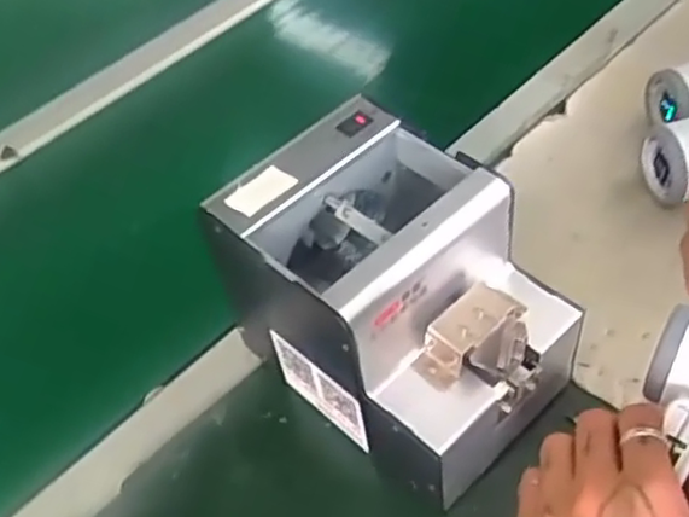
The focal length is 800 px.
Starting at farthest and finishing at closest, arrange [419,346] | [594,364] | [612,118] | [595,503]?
[612,118] → [594,364] → [419,346] → [595,503]

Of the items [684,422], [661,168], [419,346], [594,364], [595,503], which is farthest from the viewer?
[661,168]

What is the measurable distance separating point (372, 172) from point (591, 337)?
0.619 feet

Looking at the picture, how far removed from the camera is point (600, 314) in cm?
53.3

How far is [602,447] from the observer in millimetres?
360

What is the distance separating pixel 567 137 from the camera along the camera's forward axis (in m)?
0.650

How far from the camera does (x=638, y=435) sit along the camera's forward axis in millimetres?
356

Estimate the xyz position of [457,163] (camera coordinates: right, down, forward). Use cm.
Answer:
(6.3, -5.2, 44.2)

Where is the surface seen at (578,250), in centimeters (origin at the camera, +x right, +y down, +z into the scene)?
(17.0, -0.6, 57.1)

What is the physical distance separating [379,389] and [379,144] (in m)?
0.143

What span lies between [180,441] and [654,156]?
1.285 feet

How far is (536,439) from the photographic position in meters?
0.475

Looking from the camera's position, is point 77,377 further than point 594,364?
Yes

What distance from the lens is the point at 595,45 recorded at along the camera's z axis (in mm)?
728

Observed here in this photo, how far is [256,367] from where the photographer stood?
53.5 cm

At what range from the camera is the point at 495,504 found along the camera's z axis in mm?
460

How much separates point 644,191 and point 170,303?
385 mm

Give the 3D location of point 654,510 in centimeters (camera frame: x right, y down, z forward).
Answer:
(13.1, 10.6, 32.6)

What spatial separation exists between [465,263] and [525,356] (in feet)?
0.217

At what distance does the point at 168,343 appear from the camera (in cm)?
65.4

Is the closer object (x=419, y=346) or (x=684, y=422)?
(x=684, y=422)

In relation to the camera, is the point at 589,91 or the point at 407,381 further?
the point at 589,91

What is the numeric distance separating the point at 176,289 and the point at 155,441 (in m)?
0.168
